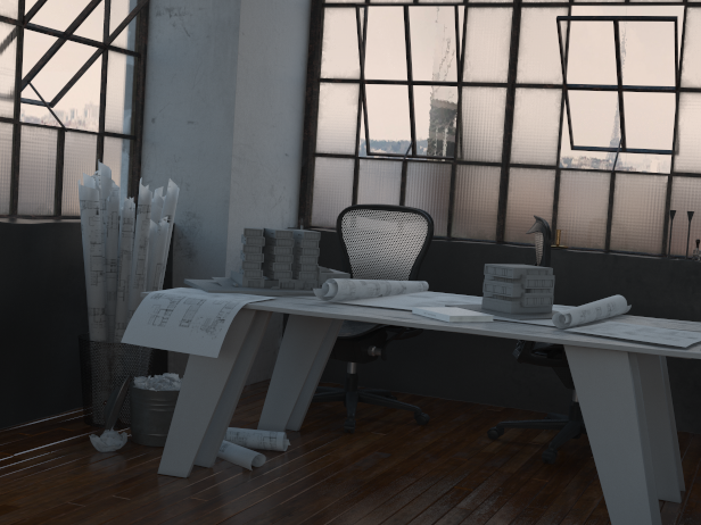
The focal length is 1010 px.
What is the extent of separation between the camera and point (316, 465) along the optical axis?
13.6ft

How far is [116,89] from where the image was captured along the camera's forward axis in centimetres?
546

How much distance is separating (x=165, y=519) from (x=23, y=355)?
1.52 m

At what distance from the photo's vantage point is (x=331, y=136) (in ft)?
20.1

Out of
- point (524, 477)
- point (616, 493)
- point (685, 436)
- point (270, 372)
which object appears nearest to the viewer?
point (616, 493)

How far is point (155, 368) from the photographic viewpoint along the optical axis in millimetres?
5509

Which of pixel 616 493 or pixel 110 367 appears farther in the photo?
pixel 110 367

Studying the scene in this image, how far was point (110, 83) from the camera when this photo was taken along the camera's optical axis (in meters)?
5.41

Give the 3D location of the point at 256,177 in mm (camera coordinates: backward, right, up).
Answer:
(-5691, -522, 474)

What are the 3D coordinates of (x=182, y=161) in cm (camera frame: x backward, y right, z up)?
(-555, -91, 55)

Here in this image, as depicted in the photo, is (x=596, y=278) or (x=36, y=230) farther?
(x=596, y=278)

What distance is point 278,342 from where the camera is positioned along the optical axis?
20.0ft

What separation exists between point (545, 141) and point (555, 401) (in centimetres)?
145

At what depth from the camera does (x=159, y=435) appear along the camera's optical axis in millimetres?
4304

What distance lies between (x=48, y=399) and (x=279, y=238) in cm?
143

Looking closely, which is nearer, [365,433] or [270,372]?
[365,433]

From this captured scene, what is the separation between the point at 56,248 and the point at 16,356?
0.52 metres

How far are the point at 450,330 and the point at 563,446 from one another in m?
1.63

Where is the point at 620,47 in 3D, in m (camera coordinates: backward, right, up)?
(-5.23, 1.42, 1.13)

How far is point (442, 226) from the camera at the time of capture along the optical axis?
5863 millimetres

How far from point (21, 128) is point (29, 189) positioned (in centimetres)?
29

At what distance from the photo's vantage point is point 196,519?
340 cm

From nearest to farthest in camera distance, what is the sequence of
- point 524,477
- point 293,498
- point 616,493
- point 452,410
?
point 616,493
point 293,498
point 524,477
point 452,410
